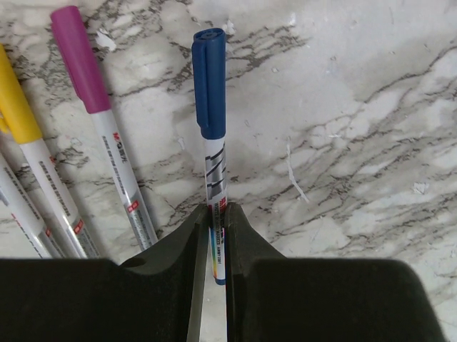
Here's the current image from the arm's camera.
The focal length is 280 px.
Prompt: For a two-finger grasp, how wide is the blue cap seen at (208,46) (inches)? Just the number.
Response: 0.5

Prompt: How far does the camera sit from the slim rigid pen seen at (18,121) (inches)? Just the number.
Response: 4.8

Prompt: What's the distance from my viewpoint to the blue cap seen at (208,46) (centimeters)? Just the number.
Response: 10.5

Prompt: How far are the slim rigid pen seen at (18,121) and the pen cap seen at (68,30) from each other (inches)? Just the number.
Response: 1.8

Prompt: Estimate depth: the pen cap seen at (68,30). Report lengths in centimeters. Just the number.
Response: 11.1

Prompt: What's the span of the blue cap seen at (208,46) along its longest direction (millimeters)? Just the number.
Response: 44

